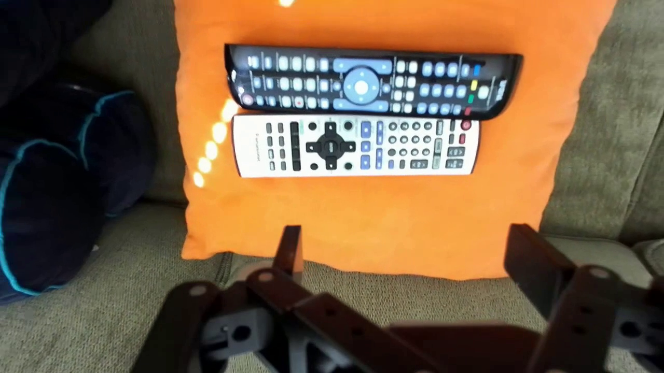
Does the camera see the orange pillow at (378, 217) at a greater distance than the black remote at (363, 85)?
yes

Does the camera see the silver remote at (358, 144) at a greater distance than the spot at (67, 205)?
no

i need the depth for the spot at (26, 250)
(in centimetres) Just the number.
32.9

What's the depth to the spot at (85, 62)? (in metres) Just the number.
0.477

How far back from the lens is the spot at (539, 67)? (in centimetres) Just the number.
28.5

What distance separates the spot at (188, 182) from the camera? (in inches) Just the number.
14.5

